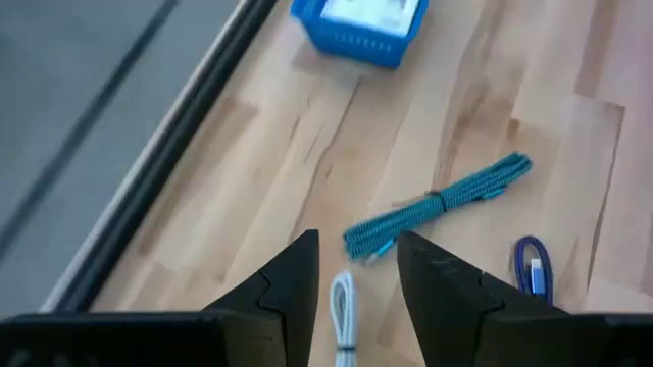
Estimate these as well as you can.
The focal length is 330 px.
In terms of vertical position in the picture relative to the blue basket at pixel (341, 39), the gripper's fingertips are further down.
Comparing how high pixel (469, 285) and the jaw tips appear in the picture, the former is lower.
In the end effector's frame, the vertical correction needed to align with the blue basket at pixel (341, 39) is 8 centimeters up.
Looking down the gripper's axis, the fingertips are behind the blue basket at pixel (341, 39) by 25 centimeters.
